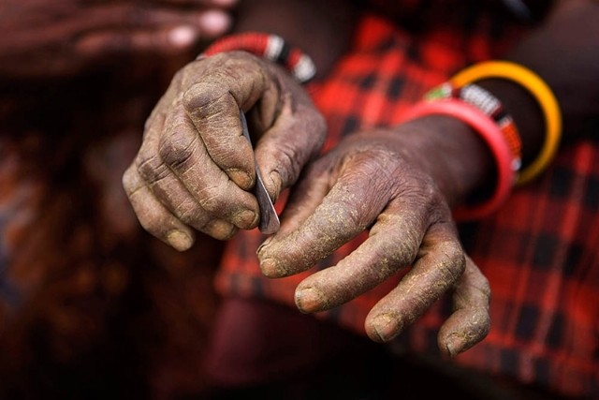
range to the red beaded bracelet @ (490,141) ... 58.7 cm
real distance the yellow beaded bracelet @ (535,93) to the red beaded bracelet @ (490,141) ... 4.7 cm
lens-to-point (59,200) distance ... 82.2 cm
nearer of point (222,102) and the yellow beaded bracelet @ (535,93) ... point (222,102)
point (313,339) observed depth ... 70.3 cm
